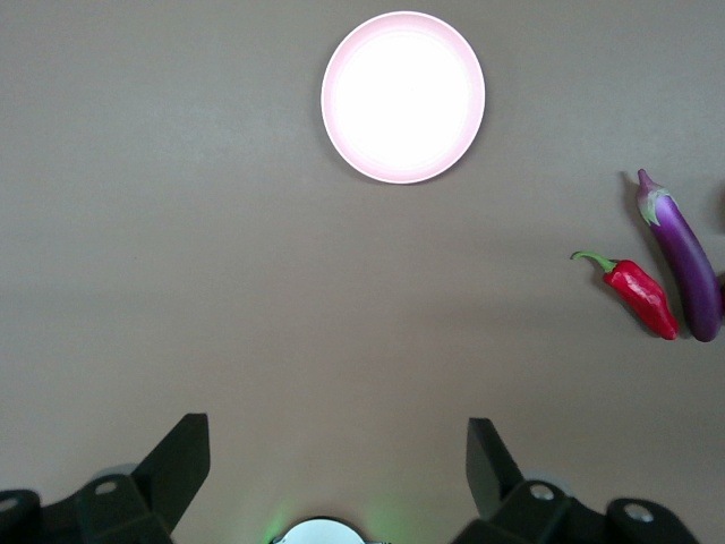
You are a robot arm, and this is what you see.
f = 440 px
Depth check: which is nearer the camera, point (340, 268) or point (189, 512)?
Point (340, 268) is nearer the lens.
How far is point (616, 331) from point (619, 353)?
About 33 mm.
Between point (519, 417) and point (340, 268), how far is it?
I'd say 342 mm.
Point (616, 331): less than 400 mm from camera?
No.
If you stretched a string from point (189, 512) straight to point (373, 220), how long would it be?
Roughly 555 mm in a straight line.
how far away is point (519, 417) from the camera in this shot
That's 642 mm.
Please tell me the depth of point (619, 353) as seen from the camera.
Point (619, 353) sits about 615 mm away.
